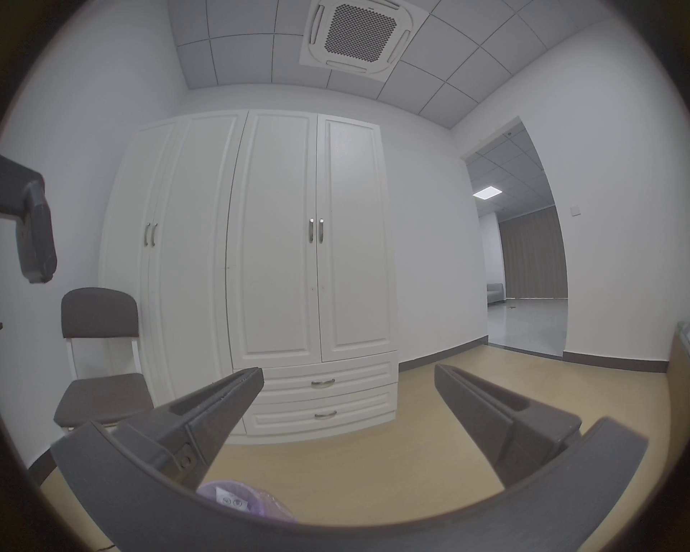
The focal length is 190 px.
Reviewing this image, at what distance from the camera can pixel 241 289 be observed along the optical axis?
2.380 feet

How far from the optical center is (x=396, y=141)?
1.675 meters

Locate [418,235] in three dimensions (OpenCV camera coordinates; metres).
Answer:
(0.681, -0.387, 1.654)

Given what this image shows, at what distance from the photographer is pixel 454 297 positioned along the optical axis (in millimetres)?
1758

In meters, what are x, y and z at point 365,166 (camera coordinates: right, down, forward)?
(0.110, -0.601, 0.929)

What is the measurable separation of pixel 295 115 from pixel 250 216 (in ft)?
2.167

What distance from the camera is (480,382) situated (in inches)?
2.45

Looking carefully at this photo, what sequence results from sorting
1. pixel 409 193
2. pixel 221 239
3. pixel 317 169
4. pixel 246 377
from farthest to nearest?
pixel 409 193 > pixel 317 169 > pixel 221 239 > pixel 246 377

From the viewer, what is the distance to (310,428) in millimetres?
757

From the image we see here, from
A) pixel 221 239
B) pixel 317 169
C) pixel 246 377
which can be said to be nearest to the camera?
pixel 246 377

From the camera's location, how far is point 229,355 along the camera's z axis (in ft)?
2.256

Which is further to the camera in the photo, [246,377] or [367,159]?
[367,159]

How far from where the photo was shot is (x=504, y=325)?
2.379m

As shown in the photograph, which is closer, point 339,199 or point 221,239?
point 221,239

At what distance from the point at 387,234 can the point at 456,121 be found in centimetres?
254.0

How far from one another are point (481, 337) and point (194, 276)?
268.7 centimetres

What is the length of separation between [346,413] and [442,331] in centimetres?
131.3

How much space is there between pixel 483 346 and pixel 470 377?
8.080 ft

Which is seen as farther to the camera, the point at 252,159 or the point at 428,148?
the point at 428,148

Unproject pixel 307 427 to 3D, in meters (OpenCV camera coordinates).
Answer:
(-0.187, 0.740, 0.753)

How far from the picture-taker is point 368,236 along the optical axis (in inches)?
35.74

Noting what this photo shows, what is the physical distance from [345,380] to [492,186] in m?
4.924

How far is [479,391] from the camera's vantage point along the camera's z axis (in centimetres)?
5.7
